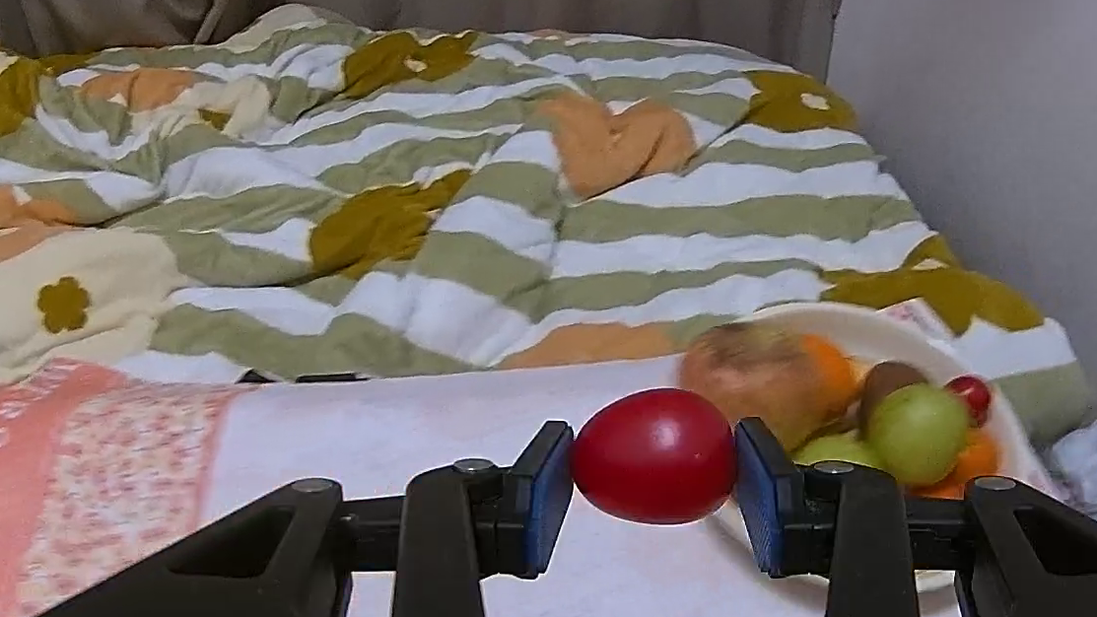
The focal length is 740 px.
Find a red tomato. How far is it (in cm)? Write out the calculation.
Pixel: (650, 458)
Endpoints: (653, 389), (653, 522)
Size in pixels = 522 - 389 = 133 px
Actual size ≈ 2.6 cm
Distance = focal length * actual size / size in pixels = 740 * 2.6 / 133 = 14.5 cm
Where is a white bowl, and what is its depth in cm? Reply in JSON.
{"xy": [868, 334], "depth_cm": 45.6}
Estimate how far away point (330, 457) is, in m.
0.357
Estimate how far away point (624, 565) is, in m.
0.337
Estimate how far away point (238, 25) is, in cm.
118.2
